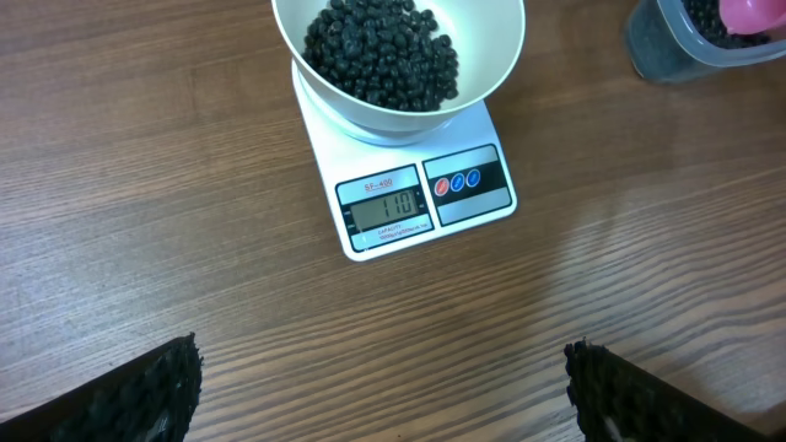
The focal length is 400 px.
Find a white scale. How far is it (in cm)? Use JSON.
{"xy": [415, 192], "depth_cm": 31.8}
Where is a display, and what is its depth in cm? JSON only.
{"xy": [391, 208], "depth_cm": 31.2}
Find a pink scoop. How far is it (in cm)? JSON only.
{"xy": [743, 19], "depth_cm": 34.3}
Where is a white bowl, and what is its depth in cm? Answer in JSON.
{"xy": [484, 25], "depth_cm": 30.2}
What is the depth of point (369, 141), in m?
0.308
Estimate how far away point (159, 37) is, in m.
0.326
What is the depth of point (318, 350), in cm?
30.0
